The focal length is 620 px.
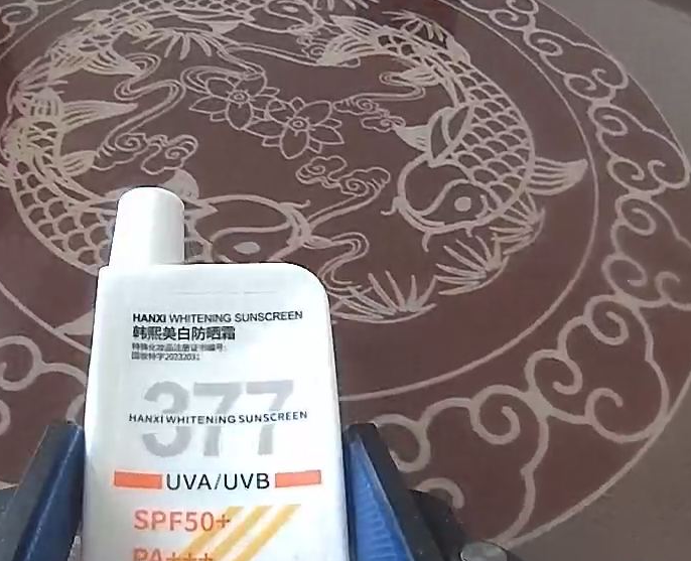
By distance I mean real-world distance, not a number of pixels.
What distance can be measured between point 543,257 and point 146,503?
0.509 feet

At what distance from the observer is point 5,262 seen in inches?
7.10

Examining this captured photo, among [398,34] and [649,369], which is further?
[398,34]

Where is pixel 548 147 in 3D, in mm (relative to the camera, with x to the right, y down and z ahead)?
(83, -52, 236)

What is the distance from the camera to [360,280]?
0.631 feet

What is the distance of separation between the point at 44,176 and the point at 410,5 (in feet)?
0.620

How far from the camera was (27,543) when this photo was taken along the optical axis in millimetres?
75

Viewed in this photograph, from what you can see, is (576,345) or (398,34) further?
(398,34)

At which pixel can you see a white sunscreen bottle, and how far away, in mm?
(211, 464), 102 mm

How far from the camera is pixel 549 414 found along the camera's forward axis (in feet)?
0.575

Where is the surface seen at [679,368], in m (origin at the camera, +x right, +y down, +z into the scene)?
(0.116, 0.029, 0.189)

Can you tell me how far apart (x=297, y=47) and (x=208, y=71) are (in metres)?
0.041

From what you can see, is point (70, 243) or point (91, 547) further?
point (70, 243)

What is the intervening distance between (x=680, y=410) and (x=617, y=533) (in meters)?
0.049

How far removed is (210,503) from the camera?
99mm

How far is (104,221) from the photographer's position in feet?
0.634

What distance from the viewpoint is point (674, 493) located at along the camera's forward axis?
165mm

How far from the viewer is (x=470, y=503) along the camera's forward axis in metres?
0.158
